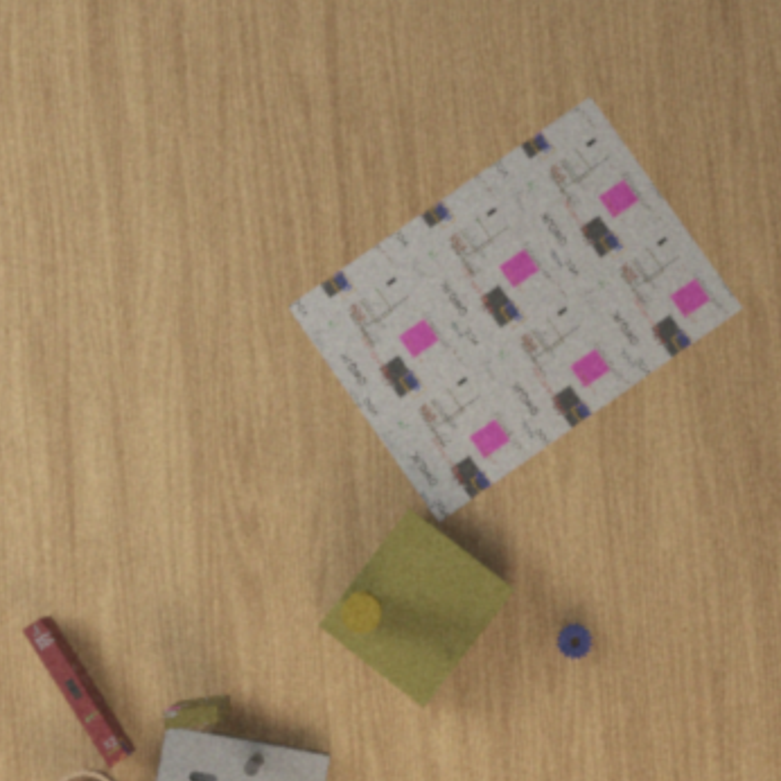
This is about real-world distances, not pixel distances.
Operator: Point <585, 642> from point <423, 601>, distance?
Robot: 13.5cm
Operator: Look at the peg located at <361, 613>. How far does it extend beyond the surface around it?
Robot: 6.5cm
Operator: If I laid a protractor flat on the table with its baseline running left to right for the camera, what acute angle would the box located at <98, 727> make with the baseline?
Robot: 57°
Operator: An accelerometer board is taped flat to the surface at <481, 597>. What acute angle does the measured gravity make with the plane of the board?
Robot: 90°
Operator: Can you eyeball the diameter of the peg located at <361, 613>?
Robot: 2.8cm
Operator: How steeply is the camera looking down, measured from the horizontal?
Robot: 85°
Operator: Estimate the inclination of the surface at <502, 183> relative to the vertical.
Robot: 90°
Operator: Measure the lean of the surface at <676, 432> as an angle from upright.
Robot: 90°
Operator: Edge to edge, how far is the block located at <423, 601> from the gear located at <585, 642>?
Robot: 5.0cm
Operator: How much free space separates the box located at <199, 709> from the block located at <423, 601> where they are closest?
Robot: 9.1cm
